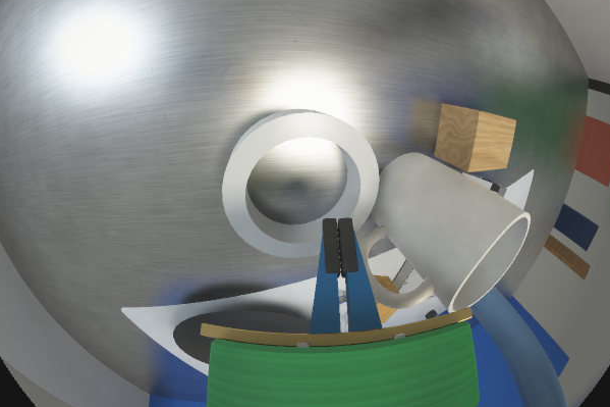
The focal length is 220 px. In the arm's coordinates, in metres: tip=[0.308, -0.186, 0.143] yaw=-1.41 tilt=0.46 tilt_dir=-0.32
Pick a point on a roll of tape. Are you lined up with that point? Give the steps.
Roll of tape: at (311, 232)
Spot straight below the gripper: (314, 183)
Error right in the image ≈ -0.006 m
Error up in the image ≈ -0.035 m
Image right, in the arm's axes = (cos(yaw), sin(yaw)) = (cos(-1.41), sin(-1.41)) = (0.160, -0.987)
Image up, in the arm's axes = (-sin(yaw), cos(yaw)) = (0.987, 0.160)
Move = error right × image right + error up × image up = -0.006 × (0.160, -0.987) + (-0.035) × (0.987, 0.160) = (-0.036, 0.000) m
New position = tip + move = (0.308, -0.186) + (-0.036, 0.000) = (0.272, -0.186) m
Length of the move = √((-0.036)² + 0.000²) = 0.036 m
Lined up (within 0.02 m)? 0.036 ≥ 0.02, so no
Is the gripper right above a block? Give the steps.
Block: at (474, 139)
Spot straight below the gripper: (314, 183)
Error right in the image ≈ 0.116 m
Error up in the image ≈ 0.040 m
Image right, in the arm's axes = (cos(yaw), sin(yaw)) = (cos(-1.41), sin(-1.41)) = (0.160, -0.987)
Image up, in the arm's axes = (-sin(yaw), cos(yaw)) = (0.987, 0.160)
Move = error right × image right + error up × image up = 0.116 × (0.160, -0.987) + 0.040 × (0.987, 0.160) = (0.058, -0.108) m
New position = tip + move = (0.308, -0.186) + (0.058, -0.108) = (0.366, -0.294) m
Length of the move = √(0.058² + (-0.108)²) = 0.123 m
Lined up (within 0.02 m)? 0.123 ≥ 0.02, so no
